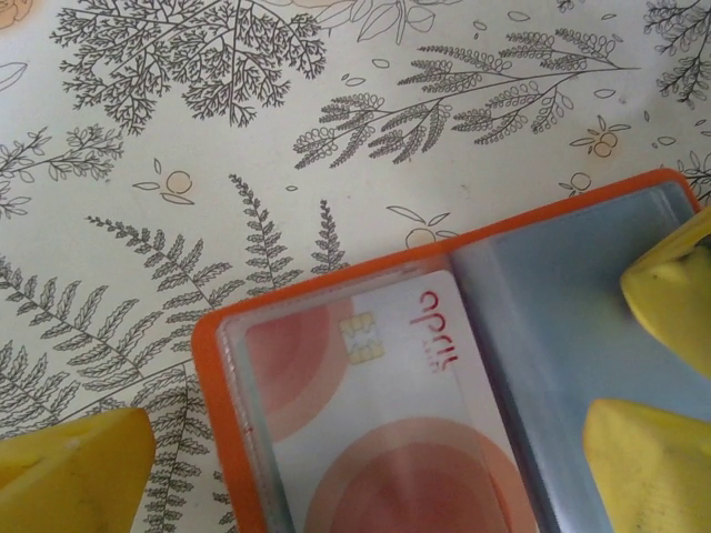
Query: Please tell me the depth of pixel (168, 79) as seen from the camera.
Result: 13.4 centimeters or so.
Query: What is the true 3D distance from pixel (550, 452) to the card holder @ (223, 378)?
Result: Best guess: 8.3 centimeters.
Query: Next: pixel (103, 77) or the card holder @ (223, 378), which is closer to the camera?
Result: I'd say the card holder @ (223, 378).
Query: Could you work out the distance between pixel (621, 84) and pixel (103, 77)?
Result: Estimated: 16.3 centimeters.
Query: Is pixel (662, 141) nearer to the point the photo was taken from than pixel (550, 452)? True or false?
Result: False
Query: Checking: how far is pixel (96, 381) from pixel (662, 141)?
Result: Around 18.1 centimeters, point to point.
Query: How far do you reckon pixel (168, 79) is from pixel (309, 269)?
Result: About 7.5 centimeters.
